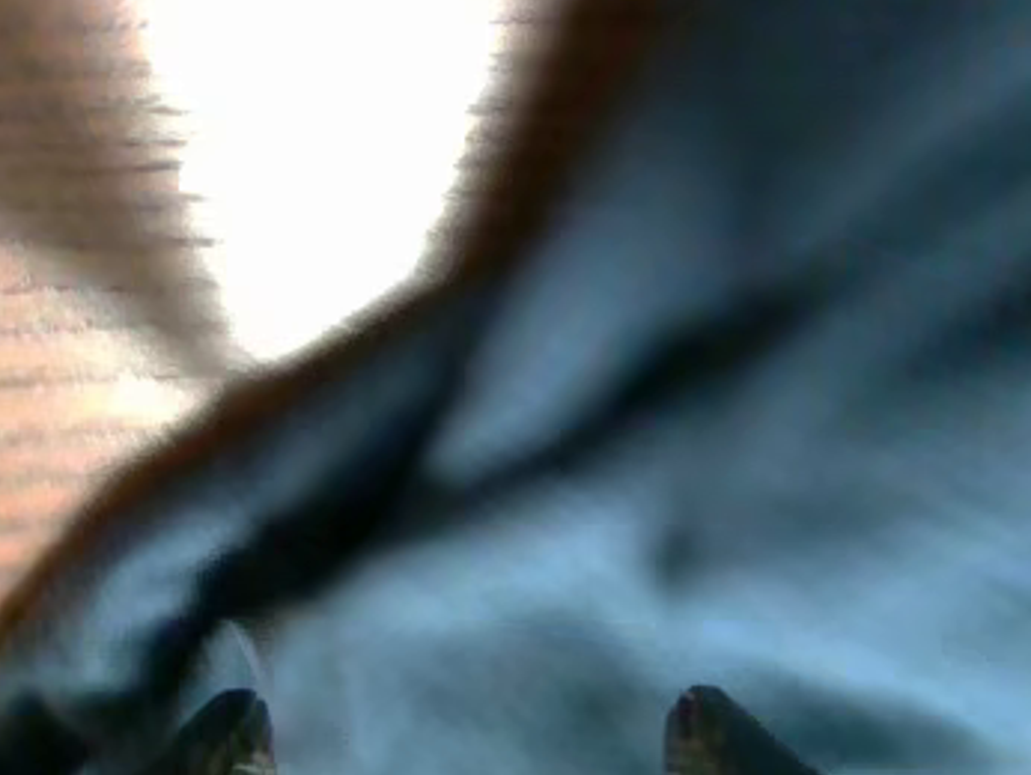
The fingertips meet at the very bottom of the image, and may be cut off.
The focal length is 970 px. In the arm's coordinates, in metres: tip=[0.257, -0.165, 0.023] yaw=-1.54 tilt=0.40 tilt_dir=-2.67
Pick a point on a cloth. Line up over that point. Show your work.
Cloth: pixel (904, 439)
Going straight down, the gripper lands at: (415, 467)
Offset right in the picture ≈ 0.063 m
Offset up in the picture ≈ -0.002 m
Picture right, in the arm's axes = (cos(yaw), sin(yaw)) = (cos(-1.54), sin(-1.54)) = (0.031, -1.000)
Picture up, in the arm's axes = (-sin(yaw), cos(yaw)) = (1.000, 0.031)
Move = offset right × picture right + offset up × picture up = 0.063 × (0.031, -1.000) + (-0.002) × (1.000, 0.031) = (0.000, -0.063) m
New position = tip + move = (0.257, -0.165) + (0.000, -0.063) = (0.257, -0.228) m
Distance to move = √(0.000² + (-0.063)²) = 0.063 m
Already lined up (within 0.02 m)? 0.063 ≥ 0.02, so no
